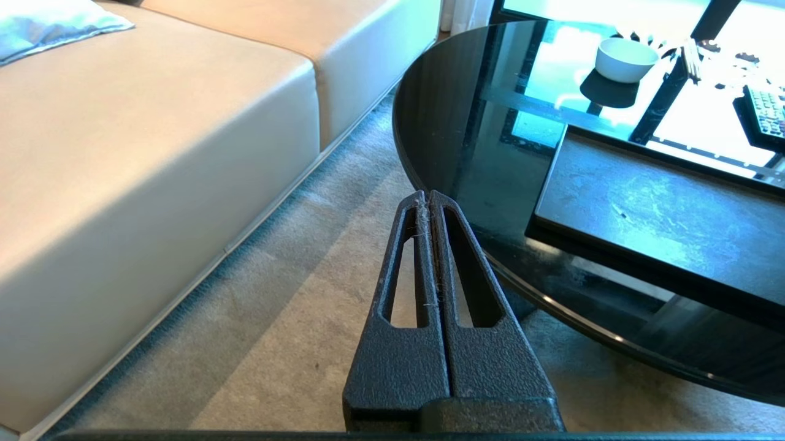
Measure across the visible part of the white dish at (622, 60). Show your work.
Actual size ≈ 10.4 cm
Edges: (597, 53), (651, 68)
Size in the image = sqrt((651 - 597)^2 + (68 - 53)^2) = 56 px
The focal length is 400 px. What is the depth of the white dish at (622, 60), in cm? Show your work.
Depth = focal length * actual size / size in the image = 400 * 10.4 / 56 = 74.3 cm
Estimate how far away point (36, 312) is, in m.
0.498
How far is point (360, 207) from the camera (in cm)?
114.5
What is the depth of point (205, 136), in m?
0.649
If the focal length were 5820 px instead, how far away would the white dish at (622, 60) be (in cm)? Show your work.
Depth = focal length * actual size / size in the image = 5820 * 10.4 / 56 = 1080.9 cm
